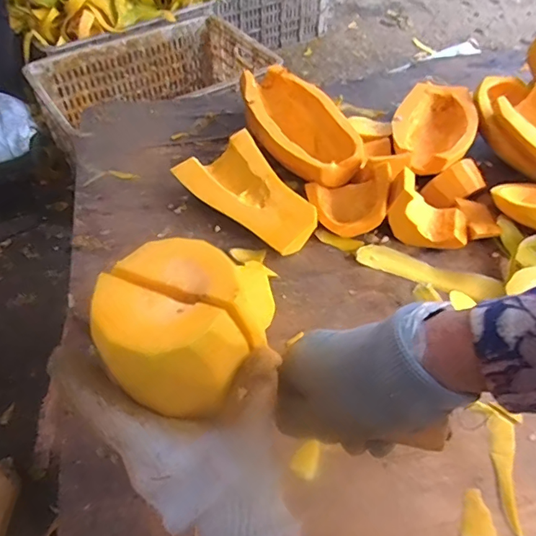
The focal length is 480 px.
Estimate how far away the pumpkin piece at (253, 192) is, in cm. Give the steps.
Edge pixels: (195, 157), (280, 254)
Physical size ≈ 17.0 cm
Size in pixels = √((280 - 195)² + (254 - 157)²) = 129 px
Depth = focal length · physical size / size in pixels = 480 · 17.0 / 129 = 63.3 cm
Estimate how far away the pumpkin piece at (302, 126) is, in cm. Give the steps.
Edge pixels: (244, 70), (352, 178)
Physical size ≈ 22.3 cm
Size in pixels = √((352 - 244)² + (178 - 70)²) = 153 px
Depth = focal length · physical size / size in pixels = 480 · 22.3 / 153 = 70.0 cm
